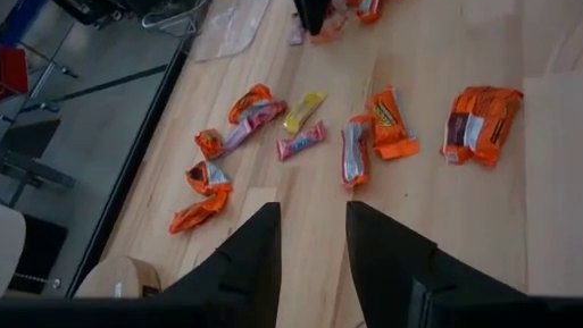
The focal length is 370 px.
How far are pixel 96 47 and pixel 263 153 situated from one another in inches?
158.50

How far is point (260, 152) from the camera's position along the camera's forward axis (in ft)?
1.482

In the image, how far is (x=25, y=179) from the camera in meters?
2.628

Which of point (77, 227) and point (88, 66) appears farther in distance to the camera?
point (88, 66)

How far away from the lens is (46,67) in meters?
3.676

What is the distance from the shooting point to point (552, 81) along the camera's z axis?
305 mm

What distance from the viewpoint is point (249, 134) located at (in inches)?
18.77

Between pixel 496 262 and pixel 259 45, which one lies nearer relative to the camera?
pixel 496 262

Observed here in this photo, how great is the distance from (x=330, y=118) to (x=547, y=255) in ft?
0.774

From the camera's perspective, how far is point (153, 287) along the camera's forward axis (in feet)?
1.393

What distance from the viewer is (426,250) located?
0.245ft

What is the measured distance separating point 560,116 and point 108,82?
3380 millimetres

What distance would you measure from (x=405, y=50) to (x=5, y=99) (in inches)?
162.31

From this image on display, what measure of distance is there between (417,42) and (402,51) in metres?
0.017

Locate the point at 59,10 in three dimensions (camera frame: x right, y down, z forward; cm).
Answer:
(-265.4, -175.5, 401.3)

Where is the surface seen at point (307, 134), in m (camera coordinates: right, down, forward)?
(0.017, -0.033, 0.411)

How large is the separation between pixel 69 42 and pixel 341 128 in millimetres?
4938

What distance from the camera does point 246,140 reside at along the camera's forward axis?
476 mm

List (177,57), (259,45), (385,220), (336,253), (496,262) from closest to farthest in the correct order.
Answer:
(385,220), (496,262), (336,253), (259,45), (177,57)

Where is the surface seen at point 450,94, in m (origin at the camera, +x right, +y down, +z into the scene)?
(0.149, -0.065, 0.350)

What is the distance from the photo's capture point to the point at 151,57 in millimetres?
2829

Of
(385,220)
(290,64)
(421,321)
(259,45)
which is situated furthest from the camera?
(259,45)

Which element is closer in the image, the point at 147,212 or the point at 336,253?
the point at 336,253
